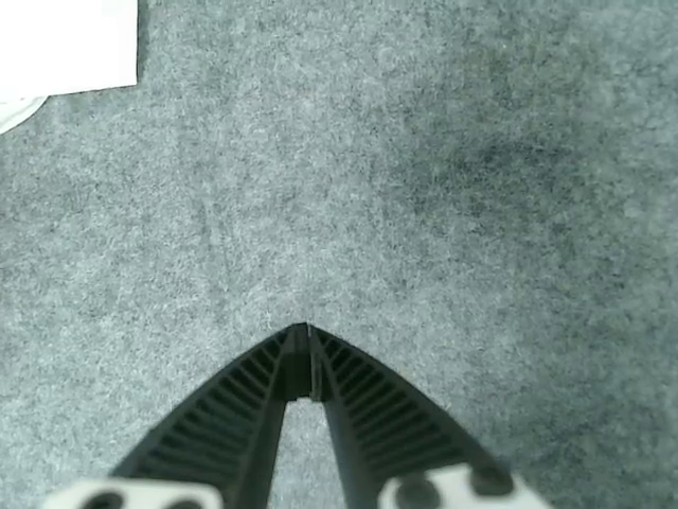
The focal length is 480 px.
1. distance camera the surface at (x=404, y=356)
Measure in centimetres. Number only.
22.0
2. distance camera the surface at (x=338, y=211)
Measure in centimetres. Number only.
22.0
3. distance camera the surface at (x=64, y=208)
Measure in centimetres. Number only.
23.7
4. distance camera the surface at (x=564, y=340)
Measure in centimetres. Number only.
21.2
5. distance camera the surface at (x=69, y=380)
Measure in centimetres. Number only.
24.3
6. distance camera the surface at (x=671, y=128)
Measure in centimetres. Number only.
20.1
